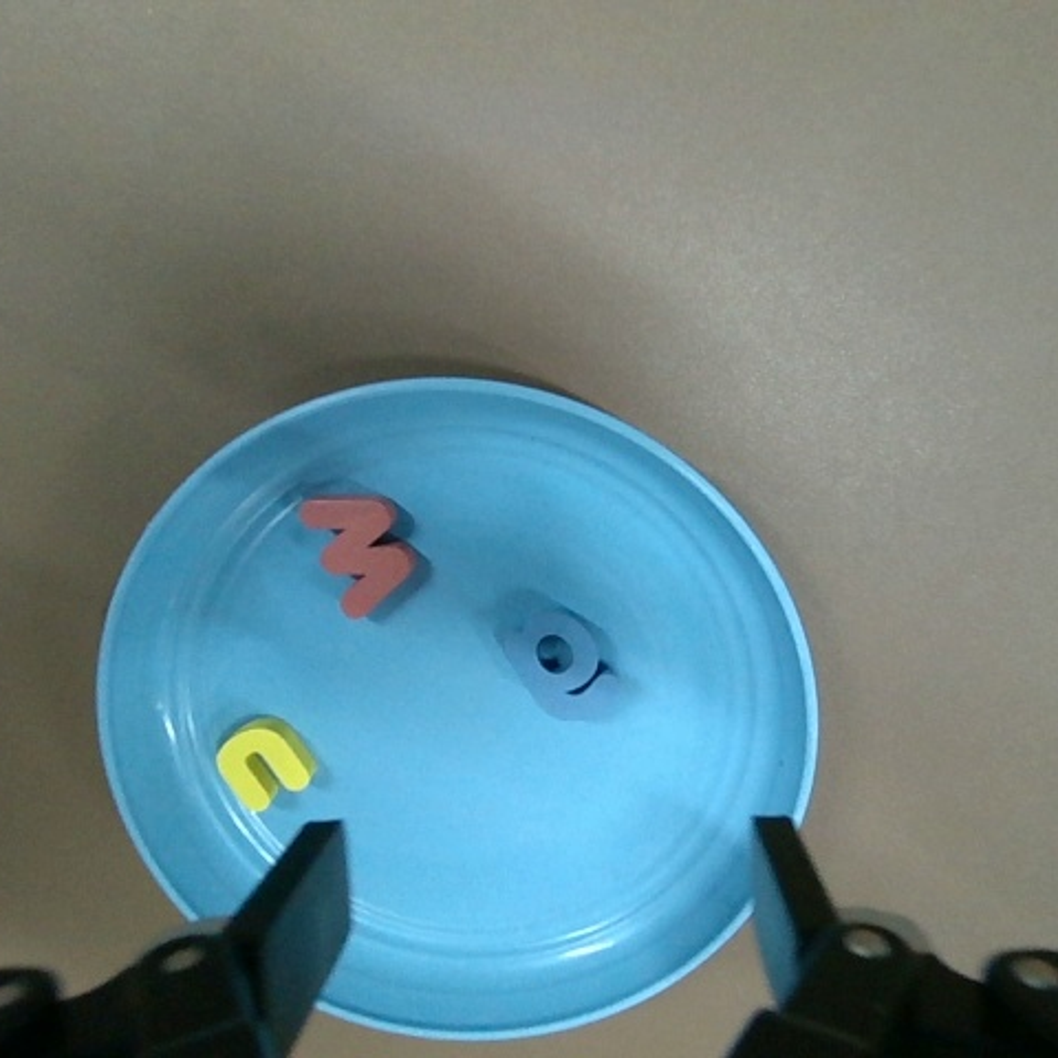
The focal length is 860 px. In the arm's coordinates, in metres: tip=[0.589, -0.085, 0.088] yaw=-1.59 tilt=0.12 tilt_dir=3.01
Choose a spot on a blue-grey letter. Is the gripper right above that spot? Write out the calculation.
Blue-grey letter: at (552, 657)
Going straight down, the gripper lands at: (569, 672)
Gap right in the image ~ -0.005 m
Gap up in the image ~ 0.004 m
Image right, in the arm's axes = (cos(yaw), sin(yaw)) = (cos(-1.59), sin(-1.59)) = (-0.019, -1.000)
Image up, in the arm's axes = (-sin(yaw), cos(yaw)) = (1.000, -0.019)
Move = gap right * image right + gap up * image up = -0.005 * (-0.019, -1.000) + 0.004 * (1.000, -0.019) = (0.004, 0.005) m
Goal = tip + move = (0.589, -0.085) + (0.004, 0.005) = (0.593, -0.080) m
Distance to move = sqrt(0.004**2 + 0.005**2) = 0.006 m
Lined up (within 0.02 m)? 0.006 < 0.02, so yes
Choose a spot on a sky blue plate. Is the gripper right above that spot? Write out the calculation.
Sky blue plate: at (668, 552)
Going straight down, the gripper lands at: (569, 672)
Gap right in the image ~ 0.028 m
Gap up in the image ~ 0.036 m
Image right, in the arm's axes = (cos(yaw), sin(yaw)) = (cos(-1.59), sin(-1.59)) = (-0.019, -1.000)
Image up, in the arm's axes = (-sin(yaw), cos(yaw)) = (1.000, -0.019)
Move = gap right * image right + gap up * image up = 0.028 * (-0.019, -1.000) + 0.036 * (1.000, -0.019) = (0.035, -0.029) m
Goal = tip + move = (0.589, -0.085) + (0.035, -0.029) = (0.624, -0.114) m
Distance to move = sqrt(0.035**2 + (-0.029)**2) = 0.045 m
Lined up (within 0.02 m)? 0.045 >= 0.02, so no
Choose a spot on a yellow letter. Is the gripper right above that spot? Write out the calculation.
Yellow letter: at (265, 763)
Going straight down, the gripper lands at: (569, 672)
Gap right in the image ~ -0.091 m
Gap up in the image ~ -0.029 m
Image right, in the arm's axes = (cos(yaw), sin(yaw)) = (cos(-1.59), sin(-1.59)) = (-0.019, -1.000)
Image up, in the arm's axes = (-sin(yaw), cos(yaw)) = (1.000, -0.019)
Move = gap right * image right + gap up * image up = -0.091 * (-0.019, -1.000) + (-0.029) * (1.000, -0.019) = (-0.027, 0.092) m
Goal = tip + move = (0.589, -0.085) + (-0.027, 0.092) = (0.562, 0.007) m
Distance to move = sqrt((-0.027)**2 + 0.092**2) = 0.096 m
Lined up (within 0.02 m)? 0.096 >= 0.02, so no
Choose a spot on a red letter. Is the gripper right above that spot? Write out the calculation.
Red letter: at (358, 556)
Going straight down, the gripper lands at: (569, 672)
Gap right in the image ~ -0.058 m
Gap up in the image ~ 0.036 m
Image right, in the arm's axes = (cos(yaw), sin(yaw)) = (cos(-1.59), sin(-1.59)) = (-0.019, -1.000)
Image up, in the arm's axes = (-sin(yaw), cos(yaw)) = (1.000, -0.019)
Move = gap right * image right + gap up * image up = -0.058 * (-0.019, -1.000) + 0.036 * (1.000, -0.019) = (0.037, 0.057) m
Goal = tip + move = (0.589, -0.085) + (0.037, 0.057) = (0.626, -0.028) m
Distance to move = sqrt(0.037**2 + 0.057**2) = 0.068 m
Lined up (within 0.02 m)? 0.068 >= 0.02, so no
